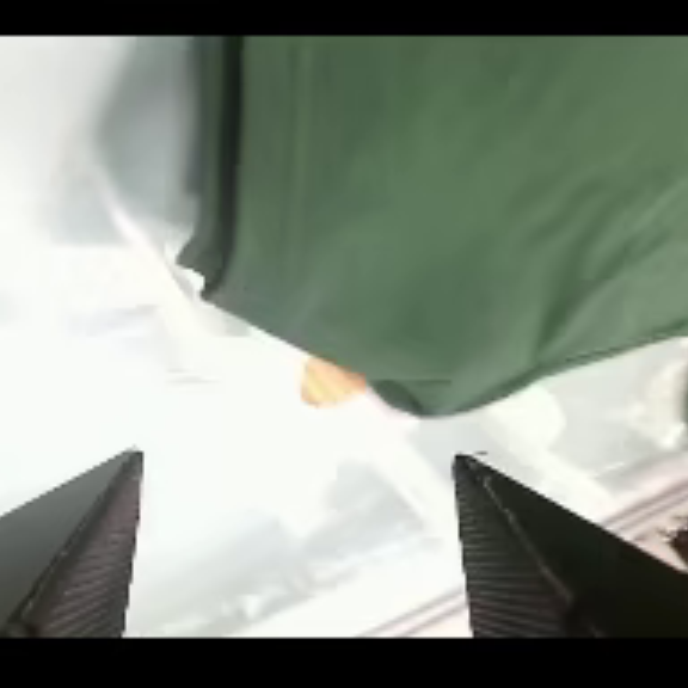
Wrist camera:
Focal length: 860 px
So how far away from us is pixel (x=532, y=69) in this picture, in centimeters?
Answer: 21
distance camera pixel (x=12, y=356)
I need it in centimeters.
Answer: 17
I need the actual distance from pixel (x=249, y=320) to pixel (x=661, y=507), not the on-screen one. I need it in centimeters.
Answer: 52
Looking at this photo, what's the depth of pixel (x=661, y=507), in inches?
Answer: 25
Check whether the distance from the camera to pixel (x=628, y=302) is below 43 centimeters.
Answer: yep
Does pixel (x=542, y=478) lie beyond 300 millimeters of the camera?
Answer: yep
